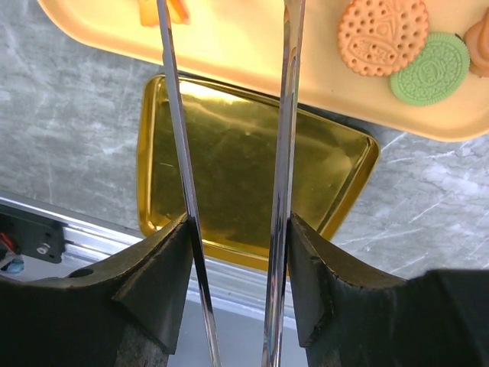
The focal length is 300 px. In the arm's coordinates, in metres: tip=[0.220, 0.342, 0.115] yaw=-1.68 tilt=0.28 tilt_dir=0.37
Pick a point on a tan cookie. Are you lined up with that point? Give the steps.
Tan cookie: at (383, 34)
Where the gripper would land: (261, 130)
Gap right in the image ≈ 0.070 m
Gap up in the image ≈ 0.072 m
Image right, in the arm's axes = (cos(yaw), sin(yaw)) = (cos(-1.68), sin(-1.68)) = (-0.109, -0.994)
Image up, in the arm's axes = (-sin(yaw), cos(yaw)) = (0.994, -0.109)
Move = gap right × image right + gap up × image up = 0.070 × (-0.109, -0.994) + 0.072 × (0.994, -0.109) = (0.064, -0.077) m
Target = tip + move = (0.220, 0.342) + (0.064, -0.077) = (0.284, 0.265) m
Length of the move = √(0.064² + (-0.077)²) = 0.100 m
Lined up (within 0.02 m)? 0.100 ≥ 0.02, so no
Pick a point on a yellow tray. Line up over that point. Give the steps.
Yellow tray: at (231, 121)
Where the gripper would land: (261, 130)
Gap right in the image ≈ -0.022 m
Gap up in the image ≈ 0.007 m
Image right, in the arm's axes = (cos(yaw), sin(yaw)) = (cos(-1.68), sin(-1.68)) = (-0.109, -0.994)
Image up, in the arm's axes = (-sin(yaw), cos(yaw)) = (0.994, -0.109)
Move = gap right × image right + gap up × image up = -0.022 × (-0.109, -0.994) + 0.007 × (0.994, -0.109) = (0.009, 0.021) m
Target = tip + move = (0.220, 0.342) + (0.009, 0.021) = (0.229, 0.363) m
Length of the move = √(0.009² + 0.021²) = 0.023 m
Lined up before moving (within 0.02 m)? 0.023 ≥ 0.02, so no
